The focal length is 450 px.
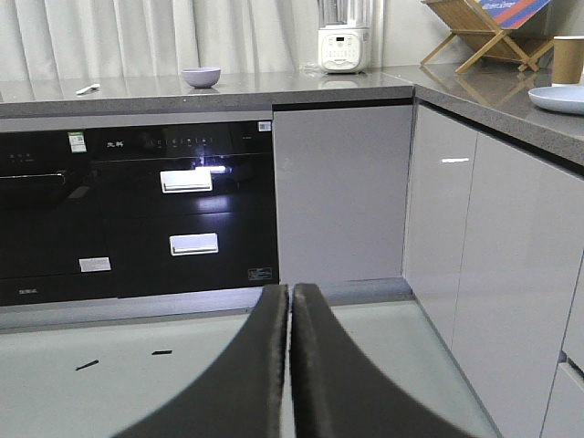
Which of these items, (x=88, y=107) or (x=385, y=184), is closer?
(x=88, y=107)

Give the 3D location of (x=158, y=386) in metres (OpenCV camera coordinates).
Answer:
(-0.399, 0.541, 1.380)

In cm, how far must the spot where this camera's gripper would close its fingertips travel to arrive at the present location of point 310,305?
1.9

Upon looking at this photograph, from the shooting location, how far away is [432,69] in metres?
1.781

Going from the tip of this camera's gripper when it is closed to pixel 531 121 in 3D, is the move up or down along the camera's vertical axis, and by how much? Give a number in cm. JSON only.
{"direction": "up", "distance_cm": 18.9}

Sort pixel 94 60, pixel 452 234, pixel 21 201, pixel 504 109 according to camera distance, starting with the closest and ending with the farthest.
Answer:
pixel 504 109 → pixel 452 234 → pixel 21 201 → pixel 94 60

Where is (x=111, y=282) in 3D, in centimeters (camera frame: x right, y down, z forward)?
(-63.9, 27.2, 163.5)

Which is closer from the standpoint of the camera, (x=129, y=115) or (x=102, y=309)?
(x=129, y=115)

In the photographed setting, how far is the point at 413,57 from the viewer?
2.018 m

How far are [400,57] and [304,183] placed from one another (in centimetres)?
86.1

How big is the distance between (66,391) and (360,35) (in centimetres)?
155.2

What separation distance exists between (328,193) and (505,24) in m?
0.819

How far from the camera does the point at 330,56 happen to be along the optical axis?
175.4 cm

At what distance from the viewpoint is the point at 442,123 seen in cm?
126.7

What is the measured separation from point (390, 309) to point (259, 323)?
1.678m

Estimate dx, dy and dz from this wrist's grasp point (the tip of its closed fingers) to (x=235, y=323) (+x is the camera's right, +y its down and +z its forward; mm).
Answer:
(-202, 397, 1544)

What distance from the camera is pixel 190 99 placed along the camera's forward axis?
1.395 metres

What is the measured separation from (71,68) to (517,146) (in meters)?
1.779

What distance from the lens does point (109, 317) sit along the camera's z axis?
1.694m

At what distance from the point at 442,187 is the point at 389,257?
18.40 inches

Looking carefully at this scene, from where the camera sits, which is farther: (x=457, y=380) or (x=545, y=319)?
(x=457, y=380)

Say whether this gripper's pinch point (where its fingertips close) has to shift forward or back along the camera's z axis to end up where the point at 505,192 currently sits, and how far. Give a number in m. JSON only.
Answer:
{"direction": "forward", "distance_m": 0.837}

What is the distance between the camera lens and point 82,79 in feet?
6.201

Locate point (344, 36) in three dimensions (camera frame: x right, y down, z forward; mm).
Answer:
(199, -638, 1714)

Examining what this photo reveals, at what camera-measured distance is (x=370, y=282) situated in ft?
5.680

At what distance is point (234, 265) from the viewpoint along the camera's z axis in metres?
1.653

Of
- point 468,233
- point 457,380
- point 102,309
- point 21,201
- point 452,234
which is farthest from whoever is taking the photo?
point 102,309
